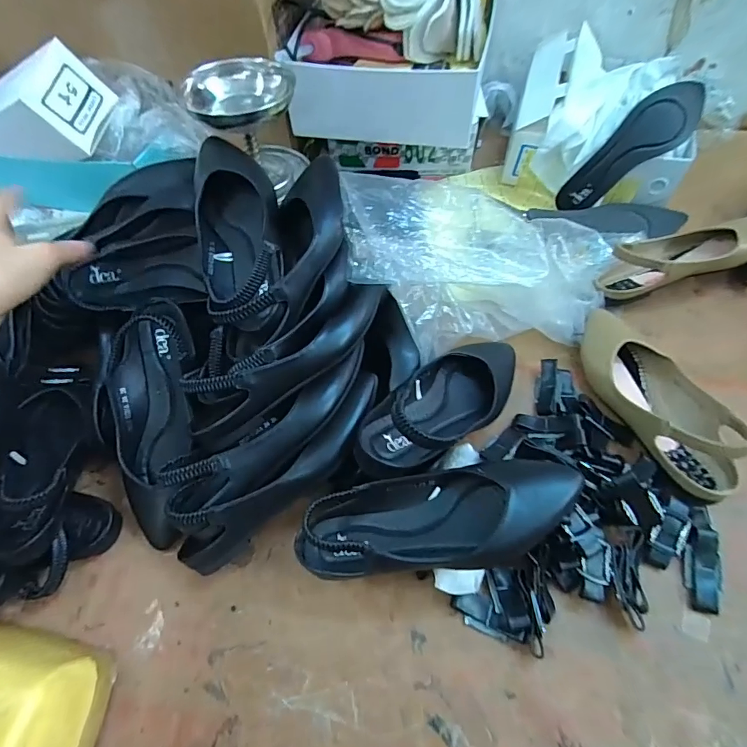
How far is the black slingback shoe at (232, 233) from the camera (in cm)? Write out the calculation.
Edge pixels: (233, 145), (242, 329)
Actual size parallel to the image plane ≈ 18.2 cm
Apparent size = √((242 - 233)² + (329 - 145)²) = 184 px
Focal length ≈ 430 px
Depth = focal length × actual size / apparent size = 430 × 18.2 / 184 = 42.5 cm
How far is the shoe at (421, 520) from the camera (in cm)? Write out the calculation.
Edge pixels: (301, 525), (573, 507)
Actual size parallel to the image plane ≈ 23.0 cm
Apparent size = √((573 - 301)² + (525 - 507)²) = 273 px
Depth = focal length × actual size / apparent size = 430 × 23.0 / 273 = 36.2 cm
